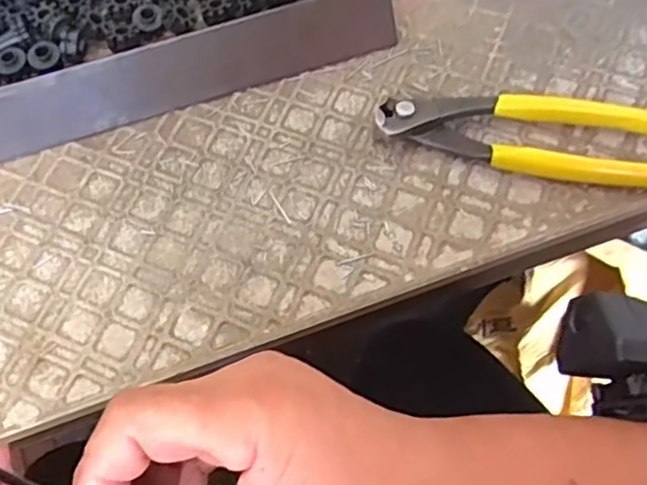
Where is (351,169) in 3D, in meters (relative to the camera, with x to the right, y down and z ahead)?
(0.014, -0.038, 0.353)

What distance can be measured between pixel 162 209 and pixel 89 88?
0.264 ft

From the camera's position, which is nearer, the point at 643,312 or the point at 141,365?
the point at 643,312

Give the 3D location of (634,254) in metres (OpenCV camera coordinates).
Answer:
(0.308, 0.014, 0.697)

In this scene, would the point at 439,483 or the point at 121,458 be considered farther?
the point at 439,483

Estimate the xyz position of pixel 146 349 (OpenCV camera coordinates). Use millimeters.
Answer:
(-83, 50, 298)

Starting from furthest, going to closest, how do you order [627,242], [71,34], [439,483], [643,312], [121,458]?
[627,242] → [71,34] → [643,312] → [439,483] → [121,458]

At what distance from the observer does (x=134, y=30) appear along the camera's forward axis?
38.2 centimetres

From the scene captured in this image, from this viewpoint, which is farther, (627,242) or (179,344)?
(627,242)

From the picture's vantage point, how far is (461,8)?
1.368 feet

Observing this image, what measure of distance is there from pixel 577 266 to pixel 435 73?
0.56m

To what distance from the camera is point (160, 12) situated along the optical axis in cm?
39.1

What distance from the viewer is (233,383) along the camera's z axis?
17.9 centimetres

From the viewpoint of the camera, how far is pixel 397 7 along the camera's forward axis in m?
0.41

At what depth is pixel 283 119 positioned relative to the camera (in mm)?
368

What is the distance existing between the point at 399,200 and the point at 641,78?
0.16 m

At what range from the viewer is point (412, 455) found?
0.19 m

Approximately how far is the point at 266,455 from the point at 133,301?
0.530ft

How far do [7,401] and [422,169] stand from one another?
235mm

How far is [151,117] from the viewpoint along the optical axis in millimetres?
366

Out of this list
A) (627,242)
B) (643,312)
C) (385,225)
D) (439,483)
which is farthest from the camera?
(627,242)

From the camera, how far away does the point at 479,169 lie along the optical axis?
0.35m
